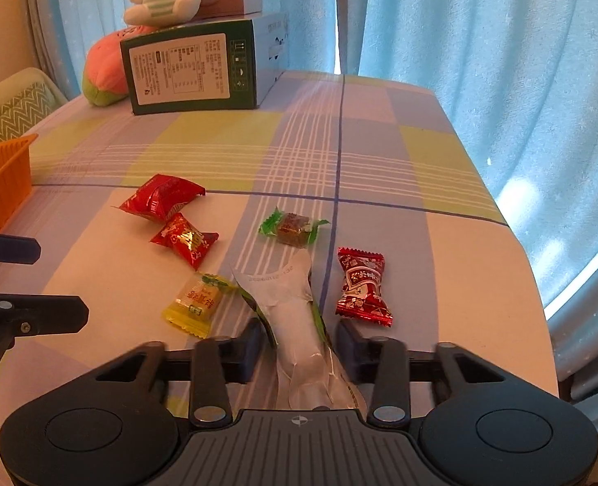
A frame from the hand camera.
How far does the camera sit from point (x=443, y=350)?
0.081 m
Please tell me whether point (x=331, y=473) or point (x=293, y=171) is farther from the camera.
Point (x=293, y=171)
I want to know how far point (x=462, y=67) is from the camera.
0.479 m
i need the depth for point (x=306, y=228)
0.216 m
Next: depth of point (x=273, y=316) minus depth of point (x=183, y=364).
0.057 m
How far apart are point (x=273, y=316) and point (x=293, y=171) in real space, point to point?
0.175 m
